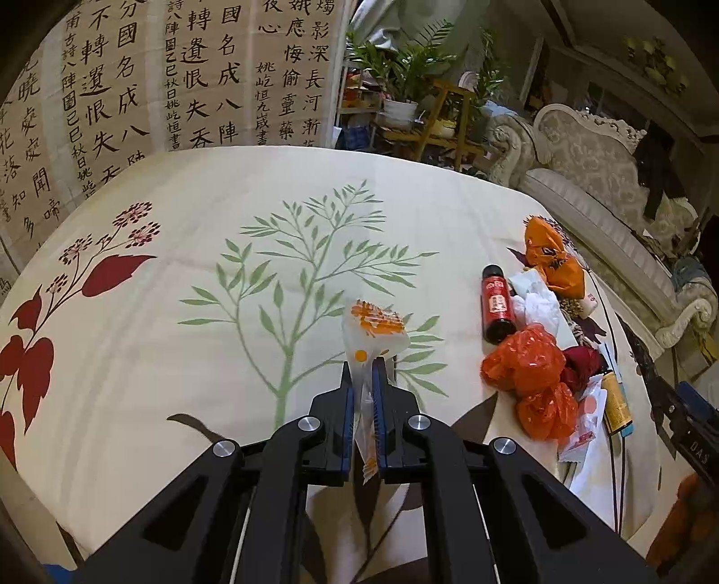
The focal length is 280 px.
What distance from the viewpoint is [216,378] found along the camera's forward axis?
0.448 ft

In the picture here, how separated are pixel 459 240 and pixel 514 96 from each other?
13.949ft

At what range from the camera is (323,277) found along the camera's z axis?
0.20m

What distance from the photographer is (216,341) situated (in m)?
0.15

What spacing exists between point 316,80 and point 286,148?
0.63 meters

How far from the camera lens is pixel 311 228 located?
0.785 feet

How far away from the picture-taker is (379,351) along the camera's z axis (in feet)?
0.40

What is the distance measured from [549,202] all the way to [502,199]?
122.9cm

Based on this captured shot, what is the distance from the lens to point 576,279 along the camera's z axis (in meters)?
0.20

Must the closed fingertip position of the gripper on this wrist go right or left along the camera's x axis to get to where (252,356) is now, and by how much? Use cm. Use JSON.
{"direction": "left", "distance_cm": 6.4}

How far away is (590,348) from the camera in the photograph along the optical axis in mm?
167

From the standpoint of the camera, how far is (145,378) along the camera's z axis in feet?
0.41

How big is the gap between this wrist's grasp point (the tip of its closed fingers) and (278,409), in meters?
0.05

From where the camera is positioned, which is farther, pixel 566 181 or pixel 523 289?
pixel 566 181

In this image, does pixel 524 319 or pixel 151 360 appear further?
pixel 524 319

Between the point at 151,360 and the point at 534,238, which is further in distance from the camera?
the point at 534,238

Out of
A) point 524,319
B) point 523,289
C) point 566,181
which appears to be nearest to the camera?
point 524,319

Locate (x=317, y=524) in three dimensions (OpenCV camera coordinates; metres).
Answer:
(-0.021, 0.105, 0.097)

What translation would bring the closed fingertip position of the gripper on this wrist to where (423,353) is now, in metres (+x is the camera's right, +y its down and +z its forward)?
(0.039, -0.002, 0.040)

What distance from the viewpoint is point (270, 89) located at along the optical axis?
648mm

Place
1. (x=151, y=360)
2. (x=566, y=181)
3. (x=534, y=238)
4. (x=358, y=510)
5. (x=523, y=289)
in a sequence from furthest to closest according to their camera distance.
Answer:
(x=566, y=181), (x=534, y=238), (x=523, y=289), (x=151, y=360), (x=358, y=510)

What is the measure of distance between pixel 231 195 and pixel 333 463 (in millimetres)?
290

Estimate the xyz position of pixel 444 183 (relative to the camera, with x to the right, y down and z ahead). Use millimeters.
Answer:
(119, -172, 362)

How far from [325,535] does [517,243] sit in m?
0.33

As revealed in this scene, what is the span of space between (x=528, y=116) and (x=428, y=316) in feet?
15.51

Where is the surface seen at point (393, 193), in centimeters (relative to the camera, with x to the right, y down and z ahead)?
(3.7, -12.9, 31.0)

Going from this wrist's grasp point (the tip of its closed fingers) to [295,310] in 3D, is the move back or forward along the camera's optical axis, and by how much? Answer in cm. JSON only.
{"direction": "forward", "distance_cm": 4.7}
